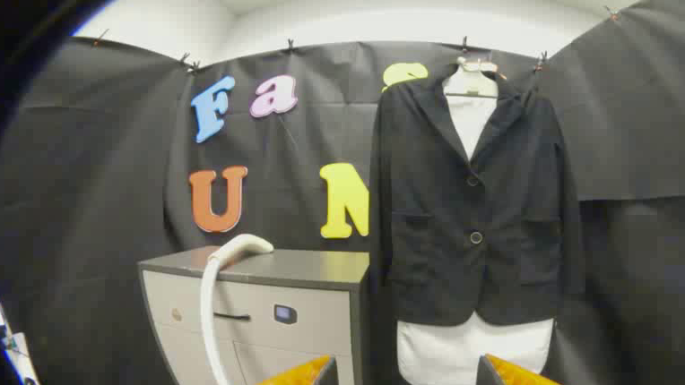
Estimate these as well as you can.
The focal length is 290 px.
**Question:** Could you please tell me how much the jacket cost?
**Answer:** I'm sorry, but I can't tell the jacket's price from a photo.

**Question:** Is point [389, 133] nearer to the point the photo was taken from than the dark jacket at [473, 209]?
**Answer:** no

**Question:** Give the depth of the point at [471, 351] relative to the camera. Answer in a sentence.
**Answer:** The point at [471, 351] sits about 42.3 centimeters away.

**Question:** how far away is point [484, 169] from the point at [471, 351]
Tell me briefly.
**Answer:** roughly 41.3 centimeters

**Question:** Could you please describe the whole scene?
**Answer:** A dark buttoned jacket hangs over something white in front of black cloth walls, with colourful letters fixed to the cloth beside it. To the left is a grey cabinet with a curved white tube-like object resting on top and hanging down its front. Two orange-tipped gripper fingers show at the bottom edge.

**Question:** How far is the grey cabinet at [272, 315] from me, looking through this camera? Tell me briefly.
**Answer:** Around 45.3 centimeters.

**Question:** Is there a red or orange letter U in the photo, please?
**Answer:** Yes, there is a reddish-orange letter U on the black cloth.

